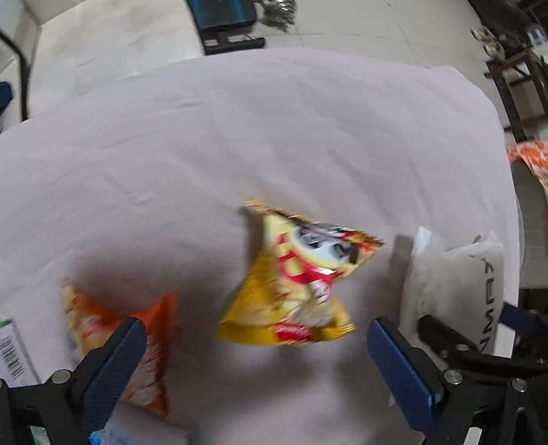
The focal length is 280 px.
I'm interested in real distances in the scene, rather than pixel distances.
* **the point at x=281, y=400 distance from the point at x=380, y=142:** 205 mm
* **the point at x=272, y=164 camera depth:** 170 mm
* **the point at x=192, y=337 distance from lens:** 163 mm
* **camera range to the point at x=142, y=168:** 153 mm
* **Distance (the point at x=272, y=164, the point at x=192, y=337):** 124 mm
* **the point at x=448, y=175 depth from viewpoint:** 198 mm
